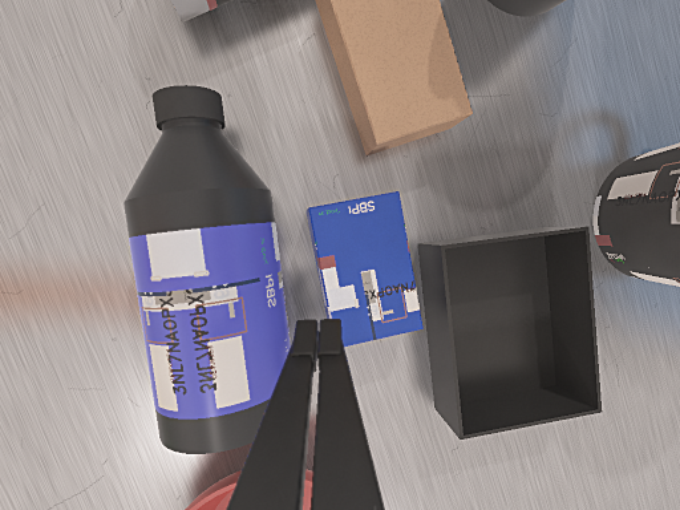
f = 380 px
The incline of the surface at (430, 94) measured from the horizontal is 0°.
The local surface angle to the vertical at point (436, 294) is 0°.
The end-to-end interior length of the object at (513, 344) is 99 mm.
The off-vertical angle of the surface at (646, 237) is 4°.
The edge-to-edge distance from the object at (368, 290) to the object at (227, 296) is 17 mm.
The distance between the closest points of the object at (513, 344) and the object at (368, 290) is 12 mm.
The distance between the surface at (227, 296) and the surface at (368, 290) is 71 mm.
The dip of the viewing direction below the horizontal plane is 82°.
